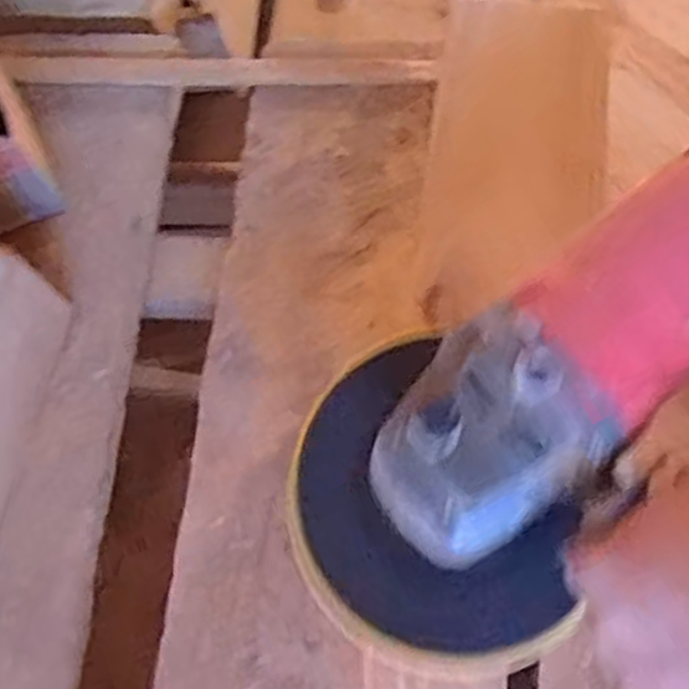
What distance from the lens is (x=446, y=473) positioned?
0.360 metres

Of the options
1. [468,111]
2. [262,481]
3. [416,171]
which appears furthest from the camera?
[416,171]

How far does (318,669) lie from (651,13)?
4.609 ft

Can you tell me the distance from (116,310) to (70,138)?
0.523 ft

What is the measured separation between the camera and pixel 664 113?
4.782ft

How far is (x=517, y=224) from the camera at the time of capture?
505 millimetres

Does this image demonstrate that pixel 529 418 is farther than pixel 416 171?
No

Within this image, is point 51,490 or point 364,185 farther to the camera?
point 364,185

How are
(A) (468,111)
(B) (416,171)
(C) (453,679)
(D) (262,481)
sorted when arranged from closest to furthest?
1. (C) (453,679)
2. (A) (468,111)
3. (D) (262,481)
4. (B) (416,171)

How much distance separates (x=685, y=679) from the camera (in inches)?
11.86

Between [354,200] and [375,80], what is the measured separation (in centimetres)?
11.5

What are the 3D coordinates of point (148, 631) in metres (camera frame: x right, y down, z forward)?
(-0.286, 0.414, 1.289)

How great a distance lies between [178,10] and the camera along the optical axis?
0.786m

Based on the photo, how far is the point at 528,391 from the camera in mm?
338

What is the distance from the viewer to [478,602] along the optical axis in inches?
17.62

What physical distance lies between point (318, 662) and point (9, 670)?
200mm

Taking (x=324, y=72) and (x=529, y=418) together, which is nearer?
(x=529, y=418)

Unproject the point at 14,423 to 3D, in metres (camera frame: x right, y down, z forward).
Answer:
(-0.231, 0.053, 0.599)

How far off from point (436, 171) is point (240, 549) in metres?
0.285

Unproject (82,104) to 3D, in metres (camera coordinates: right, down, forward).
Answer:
(-0.226, -0.208, 0.694)

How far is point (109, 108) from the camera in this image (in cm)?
69.2

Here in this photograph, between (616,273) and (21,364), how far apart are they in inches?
17.18

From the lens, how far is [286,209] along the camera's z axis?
65.5 cm
